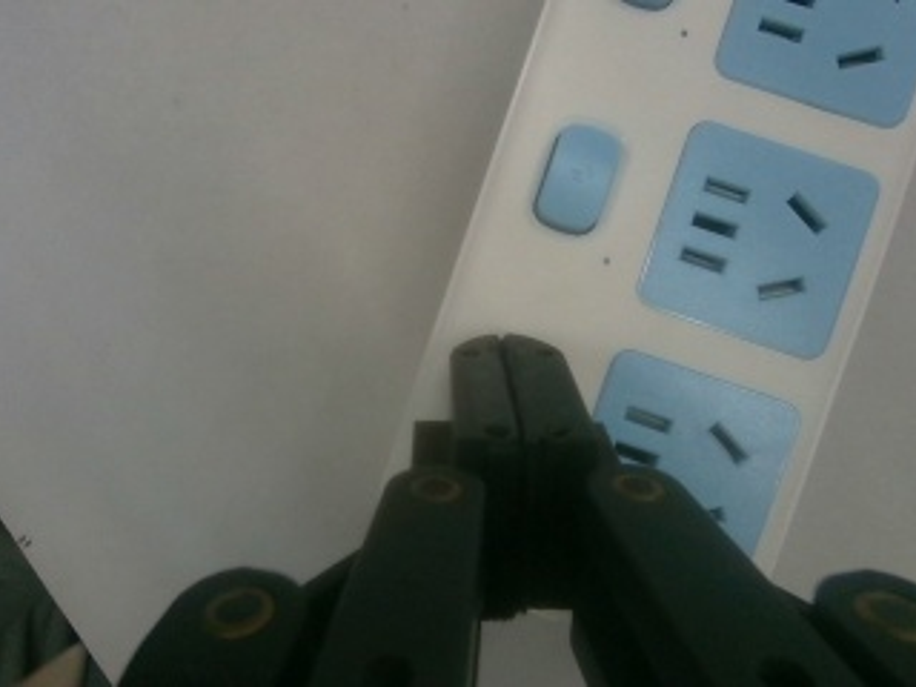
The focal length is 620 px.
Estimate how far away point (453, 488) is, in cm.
7.1
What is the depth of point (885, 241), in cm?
10.6
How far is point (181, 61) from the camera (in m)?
0.14
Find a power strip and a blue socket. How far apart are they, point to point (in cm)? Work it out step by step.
Power strip: pixel (699, 216), depth: about 10.7 cm
Blue socket: pixel (757, 239), depth: about 10.7 cm
Offset across the image: about 1.1 cm
Depth offset = 10.7 - 10.7 = 0.0 cm
Total distance = sqrt(offset across the image^2 + depth offset^2) = sqrt(1.1^2 + 0.0^2) = 1.1 cm
